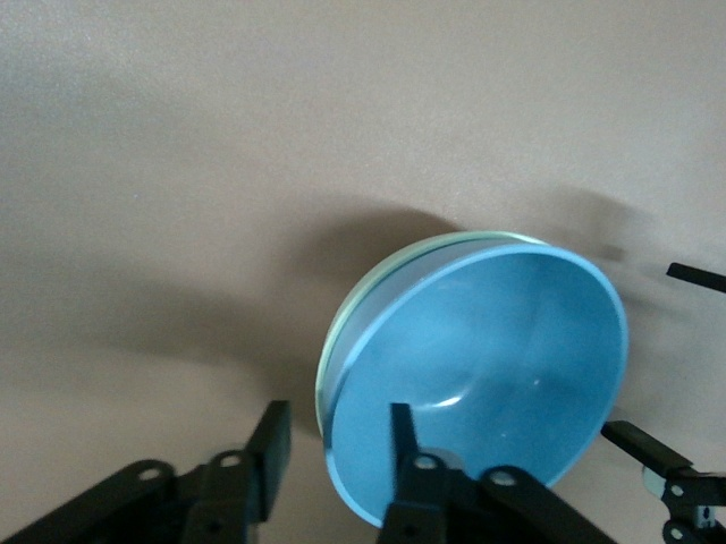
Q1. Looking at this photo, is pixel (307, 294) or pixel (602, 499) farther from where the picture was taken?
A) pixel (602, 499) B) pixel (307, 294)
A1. A) pixel (602, 499)

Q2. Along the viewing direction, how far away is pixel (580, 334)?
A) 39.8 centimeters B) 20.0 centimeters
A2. B) 20.0 centimeters

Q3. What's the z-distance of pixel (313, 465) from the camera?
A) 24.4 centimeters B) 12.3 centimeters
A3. A) 24.4 centimeters

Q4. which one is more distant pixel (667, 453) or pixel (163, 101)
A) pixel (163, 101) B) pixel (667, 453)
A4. B) pixel (667, 453)

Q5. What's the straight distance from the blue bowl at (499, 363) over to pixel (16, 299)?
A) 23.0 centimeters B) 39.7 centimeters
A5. A) 23.0 centimeters

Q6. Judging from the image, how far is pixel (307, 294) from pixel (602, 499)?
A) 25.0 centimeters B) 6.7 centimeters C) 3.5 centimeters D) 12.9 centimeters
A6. A) 25.0 centimeters

